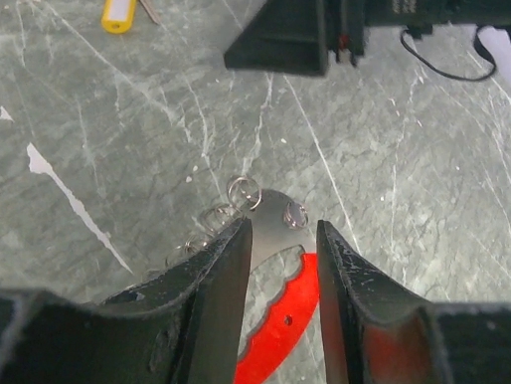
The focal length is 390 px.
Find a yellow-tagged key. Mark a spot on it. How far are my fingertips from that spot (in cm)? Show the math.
Where the fingertips would meet: pixel (302, 231), depth ≈ 14.9 cm
Yellow-tagged key: pixel (117, 15), depth ≈ 30.0 cm
Ahead = object depth - fingertip depth = 30.0 - 14.9 = 15.1 cm
Right of the fingertips ≈ -14.2 cm
Down from the fingertips ≈ -14.8 cm
Straight-line distance = sqrt(ahead^2 + right^2 + down^2) = sqrt(15.1^2 + (-14.2)^2 + (-14.8)^2) = 25.5 cm
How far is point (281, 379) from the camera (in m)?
0.252
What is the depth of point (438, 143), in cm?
44.6
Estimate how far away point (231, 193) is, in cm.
29.1
